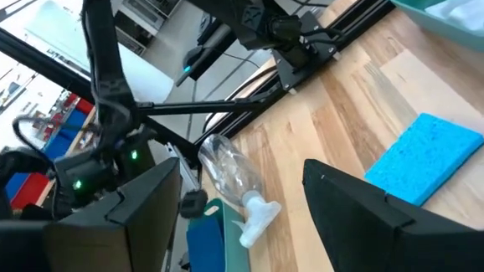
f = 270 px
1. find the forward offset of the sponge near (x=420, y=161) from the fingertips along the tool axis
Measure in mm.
164
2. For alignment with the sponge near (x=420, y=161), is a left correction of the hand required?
no
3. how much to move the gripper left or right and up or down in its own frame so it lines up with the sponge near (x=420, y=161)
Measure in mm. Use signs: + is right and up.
(210, -87)
